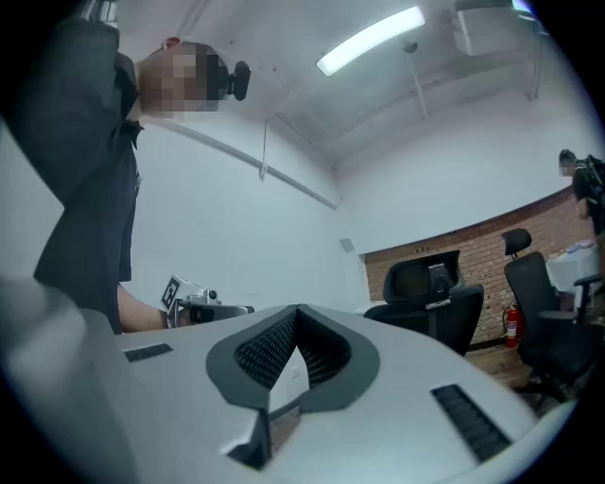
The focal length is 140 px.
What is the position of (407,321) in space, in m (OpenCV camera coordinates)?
(0.370, 0.293, 0.388)

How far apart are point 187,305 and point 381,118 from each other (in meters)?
2.77

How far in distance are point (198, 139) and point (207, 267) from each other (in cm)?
105.2

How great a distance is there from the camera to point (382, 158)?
1886mm

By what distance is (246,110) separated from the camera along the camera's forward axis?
129.5cm

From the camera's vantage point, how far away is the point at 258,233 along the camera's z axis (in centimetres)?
112.0

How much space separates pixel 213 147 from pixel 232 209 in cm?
59.0

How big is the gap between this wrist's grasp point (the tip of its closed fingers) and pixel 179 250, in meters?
0.92

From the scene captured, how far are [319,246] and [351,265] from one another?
673 millimetres

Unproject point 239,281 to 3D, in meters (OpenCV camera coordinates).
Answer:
(-0.425, 0.296, 0.912)

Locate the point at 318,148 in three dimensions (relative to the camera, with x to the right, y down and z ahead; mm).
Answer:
(283, -1545, 2233)

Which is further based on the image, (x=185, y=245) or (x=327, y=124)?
(x=327, y=124)

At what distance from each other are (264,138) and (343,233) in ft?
5.54

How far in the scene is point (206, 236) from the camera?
827 mm

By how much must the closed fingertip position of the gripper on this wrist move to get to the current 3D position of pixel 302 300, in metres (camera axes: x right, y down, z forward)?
(0.018, 0.523, 1.154)

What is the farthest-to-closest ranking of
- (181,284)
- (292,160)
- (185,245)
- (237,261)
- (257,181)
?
(292,160) → (257,181) → (237,261) → (185,245) → (181,284)

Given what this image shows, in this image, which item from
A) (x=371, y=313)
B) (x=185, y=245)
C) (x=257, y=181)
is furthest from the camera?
(x=257, y=181)

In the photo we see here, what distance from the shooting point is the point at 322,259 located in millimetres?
1624

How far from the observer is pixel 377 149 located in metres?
1.95

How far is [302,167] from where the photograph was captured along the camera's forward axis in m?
1.76

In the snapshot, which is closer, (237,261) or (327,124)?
(237,261)

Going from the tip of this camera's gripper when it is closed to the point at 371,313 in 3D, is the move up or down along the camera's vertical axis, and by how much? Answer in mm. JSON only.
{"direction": "down", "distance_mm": 226}

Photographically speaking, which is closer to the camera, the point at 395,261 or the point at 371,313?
the point at 371,313

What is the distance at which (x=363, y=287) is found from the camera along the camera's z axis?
188.8 cm

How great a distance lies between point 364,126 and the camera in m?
1.78

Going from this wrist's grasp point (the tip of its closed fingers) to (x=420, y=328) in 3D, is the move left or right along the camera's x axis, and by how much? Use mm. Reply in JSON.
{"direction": "right", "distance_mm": 426}

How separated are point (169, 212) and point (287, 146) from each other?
1547mm
